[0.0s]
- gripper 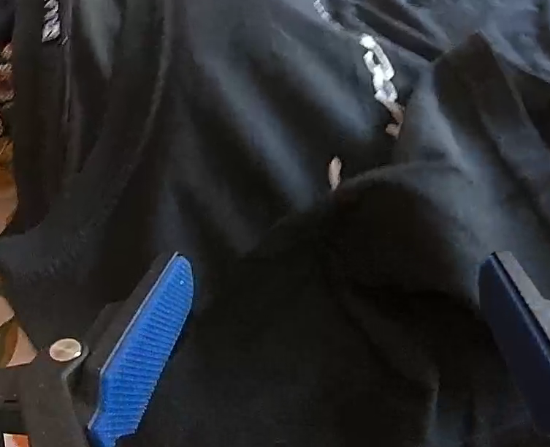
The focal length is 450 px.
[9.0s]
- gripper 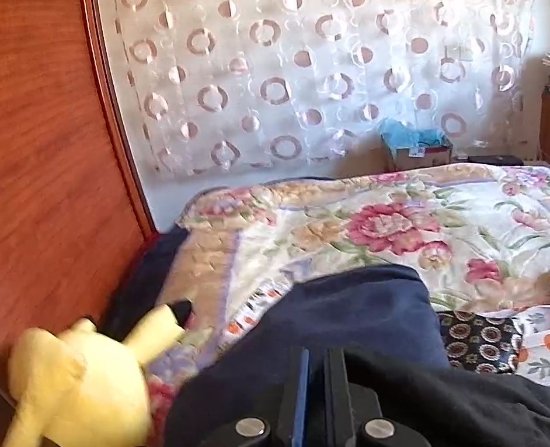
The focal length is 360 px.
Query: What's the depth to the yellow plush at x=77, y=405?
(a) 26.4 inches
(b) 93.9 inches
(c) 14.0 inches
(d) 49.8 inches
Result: c
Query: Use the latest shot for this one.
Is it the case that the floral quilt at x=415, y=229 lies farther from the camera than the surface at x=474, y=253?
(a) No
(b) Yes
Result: b
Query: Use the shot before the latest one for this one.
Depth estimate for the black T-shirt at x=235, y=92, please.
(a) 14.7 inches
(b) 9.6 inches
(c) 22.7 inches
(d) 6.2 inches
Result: d
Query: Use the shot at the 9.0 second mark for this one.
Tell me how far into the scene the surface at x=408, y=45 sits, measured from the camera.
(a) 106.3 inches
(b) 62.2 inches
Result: b
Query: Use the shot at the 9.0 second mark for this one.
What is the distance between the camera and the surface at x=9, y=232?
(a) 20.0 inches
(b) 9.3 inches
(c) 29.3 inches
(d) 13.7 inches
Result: a
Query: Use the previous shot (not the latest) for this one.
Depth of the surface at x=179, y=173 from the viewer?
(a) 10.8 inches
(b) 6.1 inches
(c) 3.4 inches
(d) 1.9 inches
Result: b
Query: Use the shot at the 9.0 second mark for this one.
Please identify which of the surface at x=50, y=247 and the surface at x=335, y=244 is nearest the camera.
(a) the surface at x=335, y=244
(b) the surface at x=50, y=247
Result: b
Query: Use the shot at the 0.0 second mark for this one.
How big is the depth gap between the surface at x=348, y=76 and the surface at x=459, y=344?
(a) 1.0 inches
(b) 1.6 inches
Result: b
